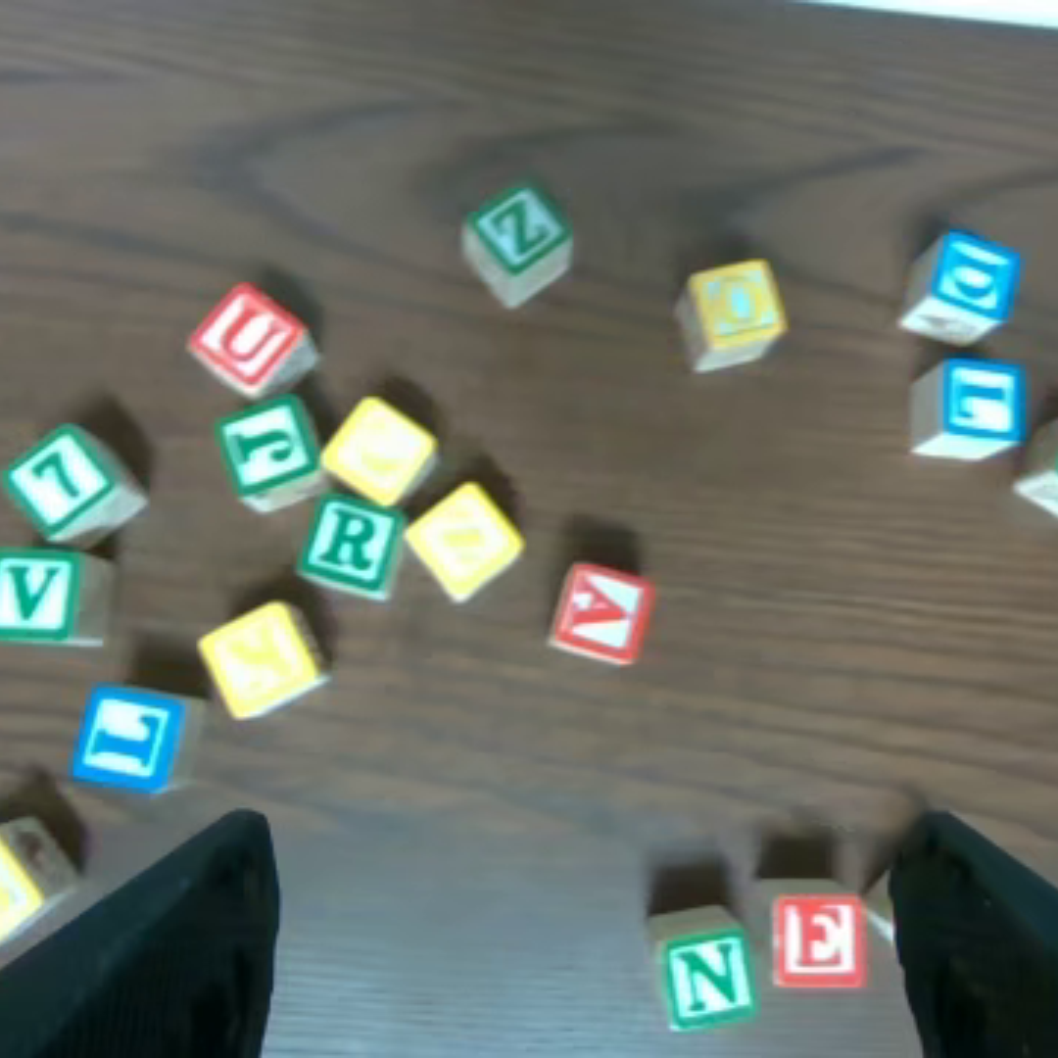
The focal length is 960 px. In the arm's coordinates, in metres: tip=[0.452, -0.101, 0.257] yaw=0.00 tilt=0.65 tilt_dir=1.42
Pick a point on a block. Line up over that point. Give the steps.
Block: pixel (1, 880)
Where the gripper would land: (496, 753)
Offset right in the image ≈ -0.157 m
Offset up in the image ≈ -0.039 m
Image right, in the arm's axes = (cos(yaw), sin(yaw)) = (cos(0.00), sin(0.00)) = (1.000, 0.000)
Image up, in the arm's axes = (-sin(yaw), cos(yaw)) = (0.000, 1.000)
Move = offset right * image right + offset up * image up = -0.157 * (1.000, 0.000) + (-0.039) * (0.000, 1.000) = (-0.157, -0.039) m
Target = tip + move = (0.452, -0.101) + (-0.157, -0.039) = (0.295, -0.140) m
Length of the move = sqrt((-0.157)^2 + (-0.039)^2) = 0.162 m
Lined up to begin with (within 0.02 m)? 0.162 >= 0.02, so no
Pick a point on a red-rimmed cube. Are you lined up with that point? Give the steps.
Red-rimmed cube: pixel (251, 342)
Where the gripper would land: (496, 753)
Offset right in the image ≈ -0.090 m
Offset up in the image ≈ 0.142 m
Image right, in the arm's axes = (cos(yaw), sin(yaw)) = (cos(0.00), sin(0.00)) = (1.000, 0.000)
Image up, in the arm's axes = (-sin(yaw), cos(yaw)) = (0.000, 1.000)
Move = offset right * image right + offset up * image up = -0.090 * (1.000, 0.000) + 0.142 * (0.000, 1.000) = (-0.090, 0.142) m
Target = tip + move = (0.452, -0.101) + (-0.090, 0.142) = (0.362, 0.041) m
Length of the move = sqrt((-0.090)^2 + 0.142^2) = 0.168 m
Lined up (within 0.02 m)? 0.168 >= 0.02, so no
